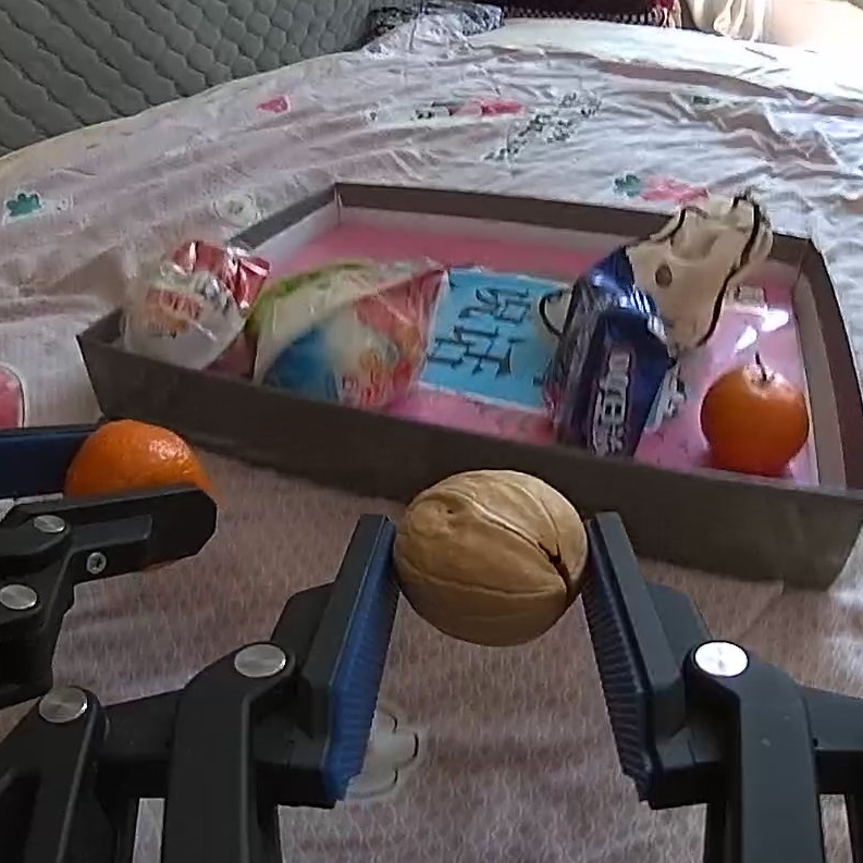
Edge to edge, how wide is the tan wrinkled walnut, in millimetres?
32 mm
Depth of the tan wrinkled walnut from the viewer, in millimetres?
101 mm
